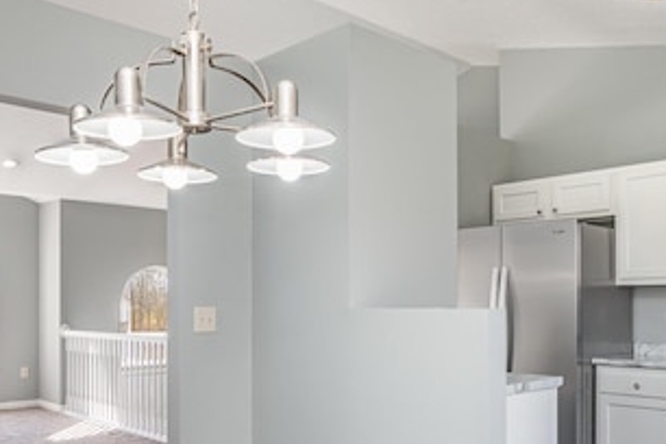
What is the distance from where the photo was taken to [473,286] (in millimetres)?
4687

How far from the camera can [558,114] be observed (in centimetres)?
532

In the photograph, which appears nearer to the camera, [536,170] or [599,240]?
[599,240]

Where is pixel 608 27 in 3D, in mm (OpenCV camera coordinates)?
(1586, -1107, 4310)

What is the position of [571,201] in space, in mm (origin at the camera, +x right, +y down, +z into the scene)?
(1567, -125, 4806)

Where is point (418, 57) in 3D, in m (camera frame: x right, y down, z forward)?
(0.42, -0.78, 3.59)

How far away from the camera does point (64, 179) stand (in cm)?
762

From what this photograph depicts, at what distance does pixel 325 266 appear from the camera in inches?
128

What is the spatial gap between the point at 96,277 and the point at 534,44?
5717mm

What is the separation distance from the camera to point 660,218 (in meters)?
4.36

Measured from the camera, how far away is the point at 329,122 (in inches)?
130

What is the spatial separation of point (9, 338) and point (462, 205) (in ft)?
18.7

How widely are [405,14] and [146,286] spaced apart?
5958 mm

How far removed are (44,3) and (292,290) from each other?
1.65 m

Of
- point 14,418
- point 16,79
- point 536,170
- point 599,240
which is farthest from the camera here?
point 14,418

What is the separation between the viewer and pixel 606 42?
474cm

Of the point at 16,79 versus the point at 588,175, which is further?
the point at 588,175

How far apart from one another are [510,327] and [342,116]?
1.93 m

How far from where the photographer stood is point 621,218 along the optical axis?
4520mm

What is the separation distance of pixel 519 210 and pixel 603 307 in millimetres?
998

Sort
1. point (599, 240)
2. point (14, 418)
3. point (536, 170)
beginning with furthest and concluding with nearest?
point (14, 418) → point (536, 170) → point (599, 240)

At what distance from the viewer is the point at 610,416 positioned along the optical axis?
4157 mm

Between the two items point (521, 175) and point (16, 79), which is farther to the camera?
point (521, 175)
